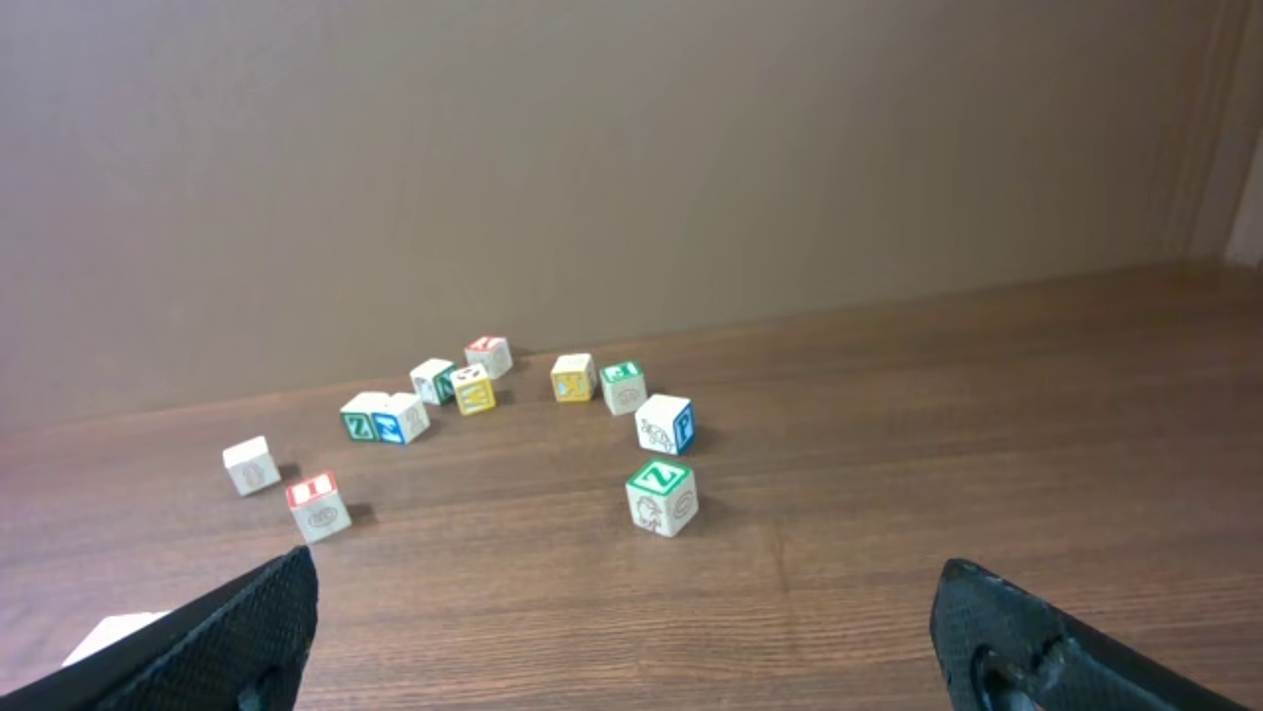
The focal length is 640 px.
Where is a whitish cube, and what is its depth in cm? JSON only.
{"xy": [664, 415], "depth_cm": 44.2}
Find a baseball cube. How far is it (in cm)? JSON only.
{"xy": [664, 484], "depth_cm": 37.0}
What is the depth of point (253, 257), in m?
0.608
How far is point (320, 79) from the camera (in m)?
0.539
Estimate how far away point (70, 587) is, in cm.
42.2
